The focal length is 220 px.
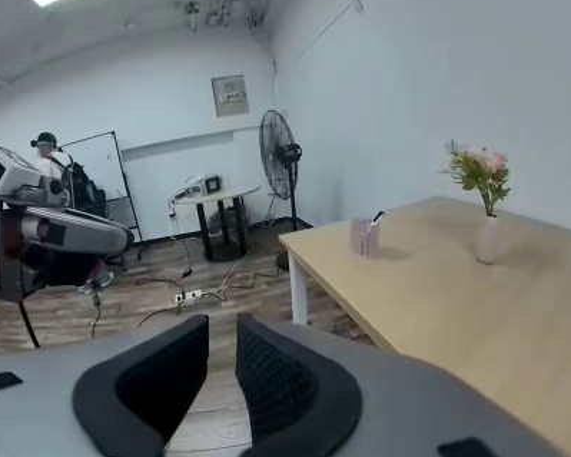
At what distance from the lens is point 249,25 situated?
238.2cm

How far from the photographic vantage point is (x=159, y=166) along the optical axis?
2569mm

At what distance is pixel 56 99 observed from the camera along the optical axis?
5.323 ft

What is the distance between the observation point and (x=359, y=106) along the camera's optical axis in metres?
1.612

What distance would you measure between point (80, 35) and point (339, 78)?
3354 mm

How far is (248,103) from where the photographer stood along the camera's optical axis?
274.5 cm

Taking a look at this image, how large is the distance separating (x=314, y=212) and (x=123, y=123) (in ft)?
9.428

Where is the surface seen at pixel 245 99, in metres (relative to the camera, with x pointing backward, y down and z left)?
(-2.710, -1.823, 0.488)

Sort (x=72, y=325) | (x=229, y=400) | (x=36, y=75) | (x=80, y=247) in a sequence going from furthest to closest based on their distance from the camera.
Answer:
(x=36, y=75) → (x=72, y=325) → (x=229, y=400) → (x=80, y=247)

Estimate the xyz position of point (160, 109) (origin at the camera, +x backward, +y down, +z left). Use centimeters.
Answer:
(-232.1, -163.3, 162.1)

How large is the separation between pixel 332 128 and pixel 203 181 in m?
1.392

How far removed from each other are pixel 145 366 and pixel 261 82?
11.180ft

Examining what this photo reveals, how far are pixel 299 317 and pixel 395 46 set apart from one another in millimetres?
1679

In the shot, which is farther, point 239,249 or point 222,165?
point 222,165

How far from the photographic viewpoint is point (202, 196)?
2003 mm

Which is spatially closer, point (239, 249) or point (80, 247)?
point (80, 247)

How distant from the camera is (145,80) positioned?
83.16 inches

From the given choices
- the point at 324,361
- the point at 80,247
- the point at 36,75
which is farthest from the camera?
the point at 36,75

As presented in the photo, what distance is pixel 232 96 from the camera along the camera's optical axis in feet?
8.645

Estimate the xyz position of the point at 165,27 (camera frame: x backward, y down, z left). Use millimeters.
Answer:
(-1933, -2817, 1480)

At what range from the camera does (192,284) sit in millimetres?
1864

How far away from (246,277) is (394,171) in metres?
1.488

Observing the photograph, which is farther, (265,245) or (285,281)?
(265,245)
